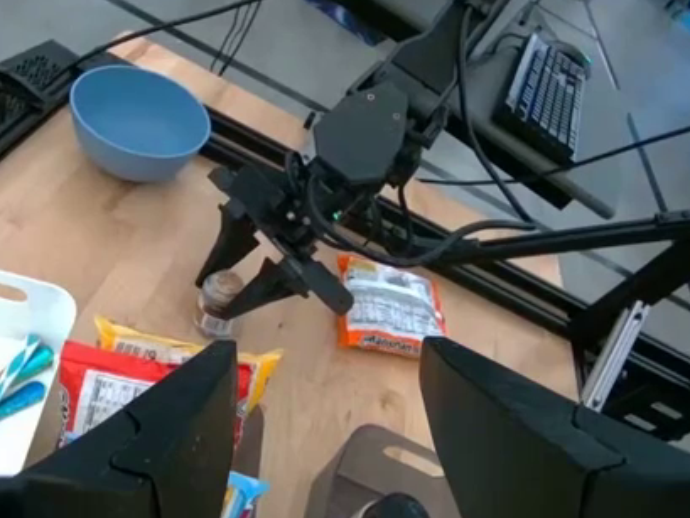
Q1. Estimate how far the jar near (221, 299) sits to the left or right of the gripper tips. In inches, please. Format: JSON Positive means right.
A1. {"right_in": -2.3}

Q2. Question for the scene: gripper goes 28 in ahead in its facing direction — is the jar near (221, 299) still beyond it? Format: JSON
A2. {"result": false}

